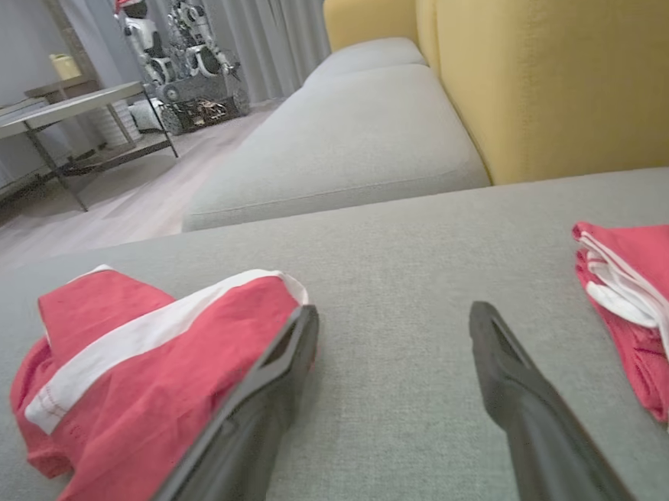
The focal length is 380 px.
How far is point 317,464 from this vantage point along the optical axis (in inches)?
7.80

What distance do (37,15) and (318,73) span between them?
262.2 centimetres

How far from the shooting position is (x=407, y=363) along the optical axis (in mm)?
232

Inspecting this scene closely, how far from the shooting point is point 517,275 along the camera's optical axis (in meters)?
0.274

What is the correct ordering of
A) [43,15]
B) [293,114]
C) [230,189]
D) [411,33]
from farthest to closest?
[43,15]
[411,33]
[293,114]
[230,189]

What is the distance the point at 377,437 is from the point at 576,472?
0.161 m

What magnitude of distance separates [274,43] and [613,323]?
394.8cm

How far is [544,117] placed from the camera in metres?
0.485

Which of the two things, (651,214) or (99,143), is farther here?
(99,143)

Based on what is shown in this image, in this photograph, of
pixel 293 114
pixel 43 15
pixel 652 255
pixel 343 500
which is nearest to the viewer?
pixel 343 500

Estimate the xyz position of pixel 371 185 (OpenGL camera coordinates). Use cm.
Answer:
(6.1, 10.5, -62.5)

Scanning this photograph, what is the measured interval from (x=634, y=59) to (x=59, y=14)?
3.828 meters

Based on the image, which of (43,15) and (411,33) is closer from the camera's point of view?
(411,33)

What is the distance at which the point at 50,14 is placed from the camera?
10.153ft

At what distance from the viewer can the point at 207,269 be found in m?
0.403

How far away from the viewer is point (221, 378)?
0.632ft

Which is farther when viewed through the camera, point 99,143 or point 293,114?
point 99,143

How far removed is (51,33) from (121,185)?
1.775 meters

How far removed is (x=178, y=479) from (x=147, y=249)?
49.8 cm

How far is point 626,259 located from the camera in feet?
0.722

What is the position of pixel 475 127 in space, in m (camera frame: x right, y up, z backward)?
(0.279, 0.246, -0.739)

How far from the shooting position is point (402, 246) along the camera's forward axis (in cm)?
34.7

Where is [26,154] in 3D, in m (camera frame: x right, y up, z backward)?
(-1.817, 0.562, -2.491)
